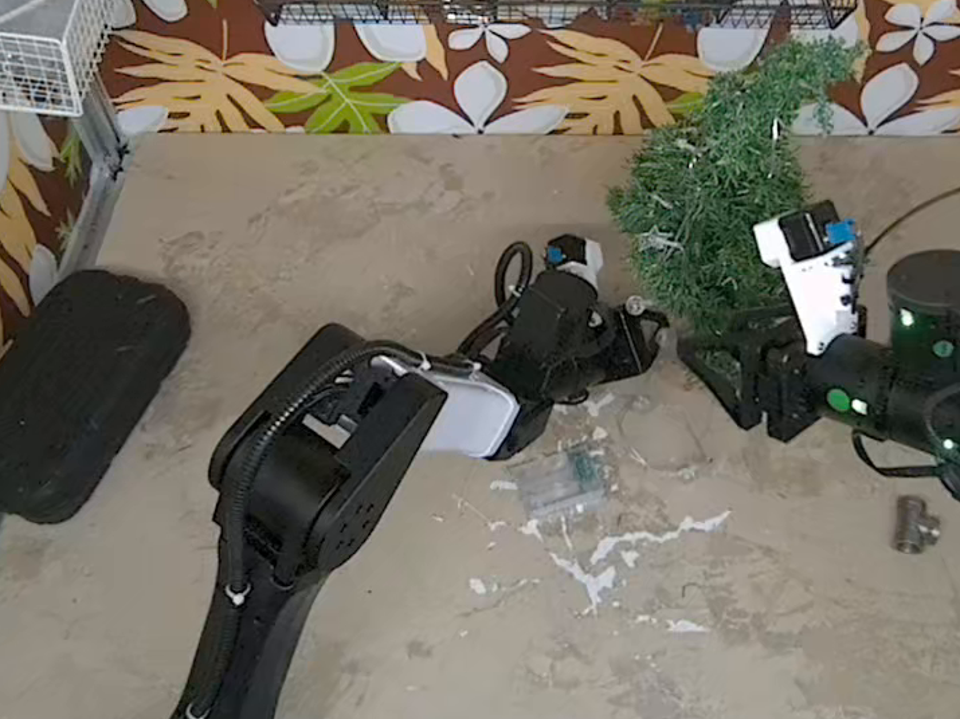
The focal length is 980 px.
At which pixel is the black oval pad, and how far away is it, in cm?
(46, 419), 91.8 cm
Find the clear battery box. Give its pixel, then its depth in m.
(578, 480), 0.943 m
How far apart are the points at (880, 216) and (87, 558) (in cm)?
92.7
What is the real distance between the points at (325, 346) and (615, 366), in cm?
37.2
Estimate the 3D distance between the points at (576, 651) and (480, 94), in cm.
65.8
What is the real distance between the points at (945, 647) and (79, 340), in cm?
85.8
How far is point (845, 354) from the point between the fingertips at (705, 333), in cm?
12.2
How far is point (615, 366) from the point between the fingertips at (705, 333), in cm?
21.3
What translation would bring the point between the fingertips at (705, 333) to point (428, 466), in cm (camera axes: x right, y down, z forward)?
-19.2, 7.2, -11.2
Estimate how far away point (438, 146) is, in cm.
124.5
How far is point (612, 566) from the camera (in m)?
0.899
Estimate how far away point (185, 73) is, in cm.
118.7
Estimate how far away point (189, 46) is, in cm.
115.5
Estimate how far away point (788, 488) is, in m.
0.948
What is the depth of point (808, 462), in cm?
96.5
